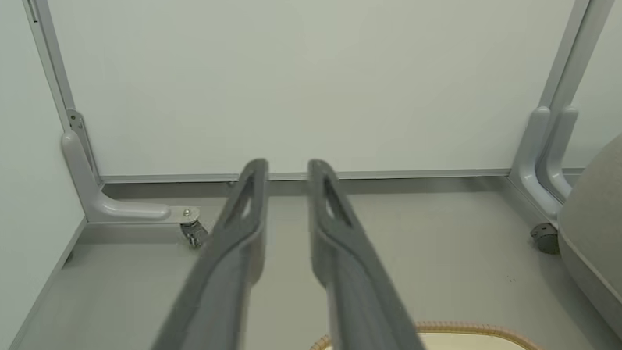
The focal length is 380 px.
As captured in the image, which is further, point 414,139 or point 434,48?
point 414,139

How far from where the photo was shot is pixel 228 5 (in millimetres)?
636

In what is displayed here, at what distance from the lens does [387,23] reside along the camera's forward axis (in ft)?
2.28

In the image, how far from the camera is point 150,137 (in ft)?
2.48

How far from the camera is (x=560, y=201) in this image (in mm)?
867

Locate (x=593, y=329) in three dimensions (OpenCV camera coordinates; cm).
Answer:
(46.8, 25.6, 67.3)

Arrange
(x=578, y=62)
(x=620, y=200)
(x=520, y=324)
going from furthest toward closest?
1. (x=578, y=62)
2. (x=520, y=324)
3. (x=620, y=200)

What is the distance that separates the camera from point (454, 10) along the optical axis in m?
0.70

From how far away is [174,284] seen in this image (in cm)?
68.4

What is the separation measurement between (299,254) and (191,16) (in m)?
0.48

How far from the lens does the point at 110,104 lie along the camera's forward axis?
2.314 feet

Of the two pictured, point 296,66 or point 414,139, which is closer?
point 296,66

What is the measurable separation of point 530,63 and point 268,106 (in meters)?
0.52

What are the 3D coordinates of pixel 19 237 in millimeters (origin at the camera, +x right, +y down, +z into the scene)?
(-400, 87, 491)

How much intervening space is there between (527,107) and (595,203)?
0.28 metres

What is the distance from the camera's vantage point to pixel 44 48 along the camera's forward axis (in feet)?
1.75

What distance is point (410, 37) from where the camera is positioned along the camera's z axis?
2.346 feet

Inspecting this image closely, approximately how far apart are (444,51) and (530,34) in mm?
167

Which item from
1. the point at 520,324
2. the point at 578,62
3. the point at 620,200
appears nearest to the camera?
the point at 620,200

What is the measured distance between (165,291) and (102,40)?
463 millimetres

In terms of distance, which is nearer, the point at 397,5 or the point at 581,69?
the point at 397,5

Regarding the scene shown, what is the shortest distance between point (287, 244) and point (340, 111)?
0.952 feet

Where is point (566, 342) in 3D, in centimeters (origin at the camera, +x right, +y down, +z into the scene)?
(40.7, 26.8, 64.9)
